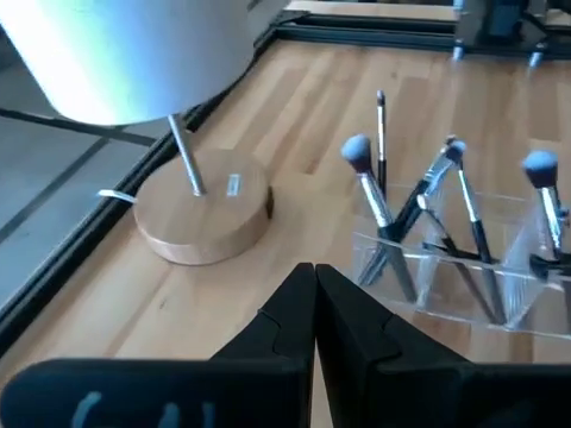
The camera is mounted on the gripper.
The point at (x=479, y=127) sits 0.470 m from the camera.
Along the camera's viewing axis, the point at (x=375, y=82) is 0.566 m out.
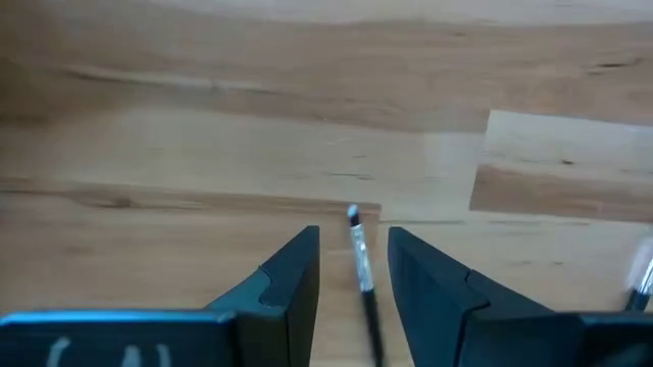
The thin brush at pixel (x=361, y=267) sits 0.162 m from the camera.
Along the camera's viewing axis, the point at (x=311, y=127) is 0.139 m out.
